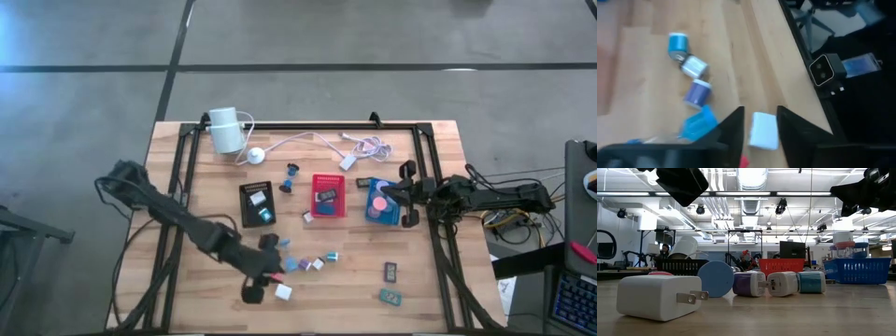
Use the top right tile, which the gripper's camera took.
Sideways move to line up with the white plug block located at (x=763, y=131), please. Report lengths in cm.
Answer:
Right: 1 cm.
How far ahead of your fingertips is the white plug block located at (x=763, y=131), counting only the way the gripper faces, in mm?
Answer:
74 mm.
